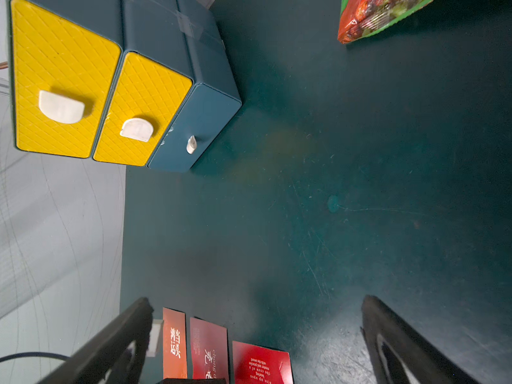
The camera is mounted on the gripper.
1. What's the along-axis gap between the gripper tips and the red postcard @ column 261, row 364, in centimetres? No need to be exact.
Something like 8 cm.
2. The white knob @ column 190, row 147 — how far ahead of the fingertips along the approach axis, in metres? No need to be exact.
Around 0.25 m forward.
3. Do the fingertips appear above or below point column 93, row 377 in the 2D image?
The fingertips appear above point column 93, row 377 in the 2D image.
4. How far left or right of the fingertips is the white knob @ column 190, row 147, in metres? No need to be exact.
I'd say 0.09 m to the left.
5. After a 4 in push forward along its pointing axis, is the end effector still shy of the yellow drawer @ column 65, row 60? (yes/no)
yes
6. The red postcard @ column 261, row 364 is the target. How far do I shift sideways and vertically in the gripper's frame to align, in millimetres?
It's 11 mm to the right and 195 mm down.
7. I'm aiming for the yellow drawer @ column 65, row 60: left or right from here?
Left, judging by the image.
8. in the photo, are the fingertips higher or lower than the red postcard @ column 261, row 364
The fingertips are higher in the photo.
